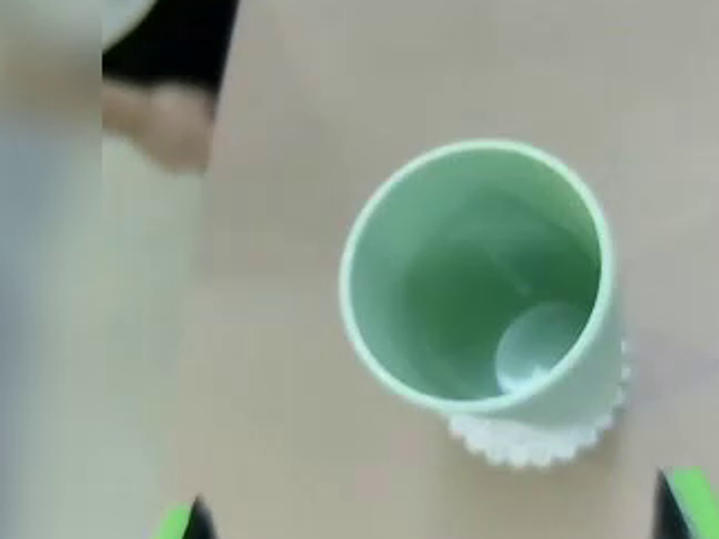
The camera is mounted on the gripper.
From the viewpoint of this photo, the spot at (123,367) is 1504 millimeters away.
The depth at the spot at (600,322) is 236 millimeters.
The estimated depth of the spot at (160,7) from the camera is 693 millimeters.
Of the spot at (207,220) and the spot at (391,327), the one sitting further away is the spot at (207,220).
